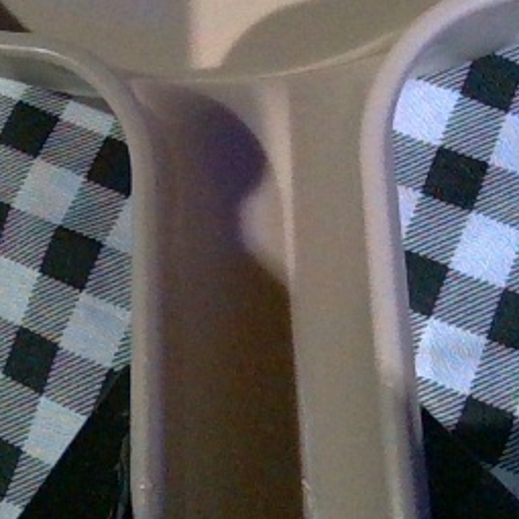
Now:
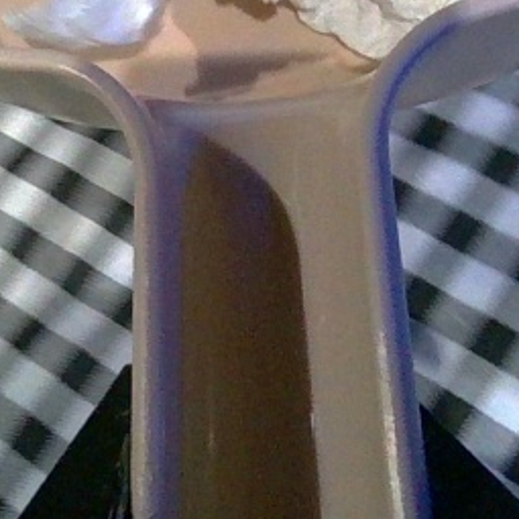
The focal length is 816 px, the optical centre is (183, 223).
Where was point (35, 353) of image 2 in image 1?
out of view
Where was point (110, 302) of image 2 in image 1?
out of view
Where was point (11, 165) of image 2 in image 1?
out of view
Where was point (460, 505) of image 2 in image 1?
on the gripper
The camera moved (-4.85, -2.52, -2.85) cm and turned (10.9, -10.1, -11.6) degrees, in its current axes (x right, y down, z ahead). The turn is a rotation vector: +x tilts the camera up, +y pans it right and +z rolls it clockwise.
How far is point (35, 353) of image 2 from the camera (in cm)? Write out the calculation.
Same point in image 1: out of view, so can't triangulate
Depth by eye ≈ 22.7 cm
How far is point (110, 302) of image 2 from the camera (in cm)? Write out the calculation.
Same point in image 1: out of view, so can't triangulate
Depth by eye ≈ 22.7 cm
